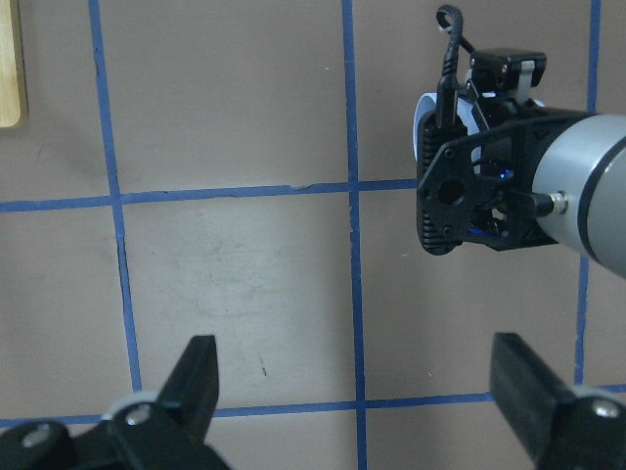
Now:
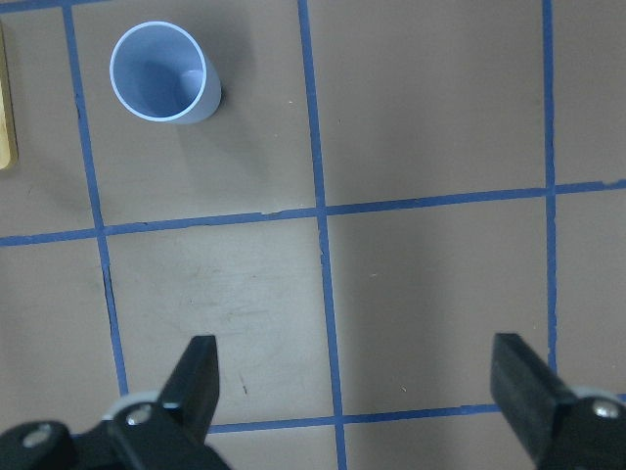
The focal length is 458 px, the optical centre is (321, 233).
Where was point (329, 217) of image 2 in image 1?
[361, 193]
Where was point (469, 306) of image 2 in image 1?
[500, 291]
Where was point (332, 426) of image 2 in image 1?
[353, 410]
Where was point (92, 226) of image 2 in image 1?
[107, 193]
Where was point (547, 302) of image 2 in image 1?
[578, 288]
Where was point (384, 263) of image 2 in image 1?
[416, 243]
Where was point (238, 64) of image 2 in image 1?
[273, 25]
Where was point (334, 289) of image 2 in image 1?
[362, 268]
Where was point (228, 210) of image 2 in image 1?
[255, 181]
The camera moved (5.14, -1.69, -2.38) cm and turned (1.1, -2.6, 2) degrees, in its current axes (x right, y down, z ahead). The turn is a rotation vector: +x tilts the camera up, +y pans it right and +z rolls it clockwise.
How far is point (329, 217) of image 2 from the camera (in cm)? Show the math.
Same point in image 1: (361, 193)
Lens distortion: small
Corrected for the turn = (361, 193) rotated by (-1.1, 2.6, -2) degrees = (381, 200)
Shift in x = 381 - 329 = 52 px
Pixels from centre = 381 - 321 = 60 px
Depth = (focal length * move right - pixels from centre * move ahead) / shift = (458 * 5.14 - 60 * (-2.38)) / 52 = (2354.12 - (-142.8)) / 52 = 2496.92 / 52 = 48.0 cm
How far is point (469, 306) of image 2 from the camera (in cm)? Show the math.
Same point in image 1: (500, 291)
Lens distortion: small
Corrected for the turn = (500, 291) rotated by (-1.1, 2.6, -2) degrees = (527, 294)
Shift in x = 527 - 469 = 58 px
Pixels from centre = 527 - 321 = 206 px
Depth = (focal length * move right - pixels from centre * move ahead) / shift = (458 * 5.14 - 206 * (-2.38)) / 58 = (2354.12 - (-490.28)) / 58 = 2844.4 / 58 = 49.0 cm
